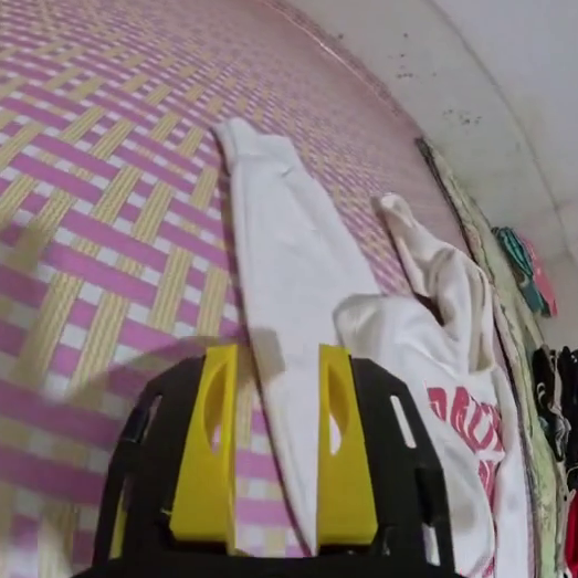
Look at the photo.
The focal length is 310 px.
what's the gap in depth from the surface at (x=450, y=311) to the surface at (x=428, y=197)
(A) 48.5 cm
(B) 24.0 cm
A
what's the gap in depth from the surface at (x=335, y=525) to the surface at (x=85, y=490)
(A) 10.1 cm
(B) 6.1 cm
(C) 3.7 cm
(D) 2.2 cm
C
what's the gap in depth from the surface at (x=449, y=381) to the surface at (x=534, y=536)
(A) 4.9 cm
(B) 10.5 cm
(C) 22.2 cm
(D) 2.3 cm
B
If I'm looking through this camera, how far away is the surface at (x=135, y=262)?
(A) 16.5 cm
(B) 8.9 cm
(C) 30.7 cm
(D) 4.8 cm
A
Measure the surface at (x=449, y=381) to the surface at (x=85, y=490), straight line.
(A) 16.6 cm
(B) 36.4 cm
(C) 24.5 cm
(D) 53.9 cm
B
